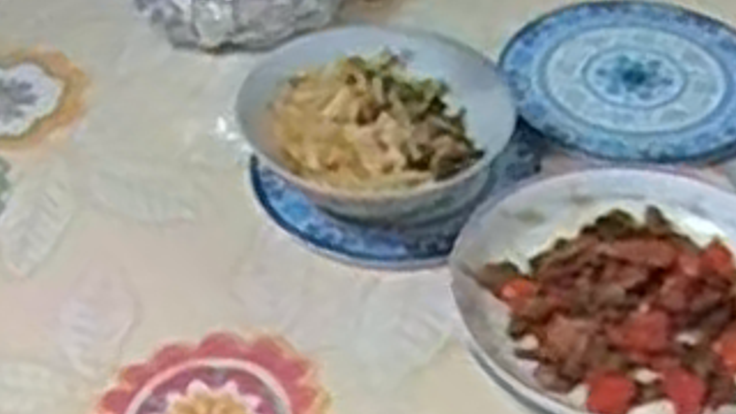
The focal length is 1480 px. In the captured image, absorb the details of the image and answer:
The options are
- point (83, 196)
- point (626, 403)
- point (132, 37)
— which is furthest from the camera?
point (132, 37)

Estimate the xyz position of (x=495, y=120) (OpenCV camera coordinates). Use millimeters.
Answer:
(72, -49, 840)

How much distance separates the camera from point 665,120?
90.8 cm

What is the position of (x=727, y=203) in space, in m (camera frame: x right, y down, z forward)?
(0.189, -0.002, 0.799)

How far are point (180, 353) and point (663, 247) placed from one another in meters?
0.256

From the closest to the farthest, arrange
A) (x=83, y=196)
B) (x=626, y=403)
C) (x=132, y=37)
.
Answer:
1. (x=626, y=403)
2. (x=83, y=196)
3. (x=132, y=37)

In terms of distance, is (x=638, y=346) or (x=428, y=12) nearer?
(x=638, y=346)

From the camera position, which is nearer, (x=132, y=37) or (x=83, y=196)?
(x=83, y=196)

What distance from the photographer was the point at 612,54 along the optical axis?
95.7 centimetres

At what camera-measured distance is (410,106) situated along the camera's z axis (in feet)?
2.765

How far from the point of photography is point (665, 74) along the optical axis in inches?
37.03

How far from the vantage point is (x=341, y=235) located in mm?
827

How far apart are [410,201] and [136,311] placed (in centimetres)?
15.8

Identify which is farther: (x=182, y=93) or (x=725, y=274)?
(x=182, y=93)

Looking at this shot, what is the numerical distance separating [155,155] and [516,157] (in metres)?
0.216

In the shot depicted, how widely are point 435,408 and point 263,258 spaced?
0.467 feet

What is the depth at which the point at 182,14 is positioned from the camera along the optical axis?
952 millimetres

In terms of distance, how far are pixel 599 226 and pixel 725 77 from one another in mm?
186

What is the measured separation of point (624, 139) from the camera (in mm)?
899

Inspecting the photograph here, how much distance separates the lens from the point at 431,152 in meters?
0.815

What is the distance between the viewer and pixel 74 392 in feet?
2.468

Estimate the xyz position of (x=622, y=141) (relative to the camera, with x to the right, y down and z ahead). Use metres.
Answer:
(0.151, -0.040, 0.898)

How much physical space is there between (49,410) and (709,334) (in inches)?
12.96
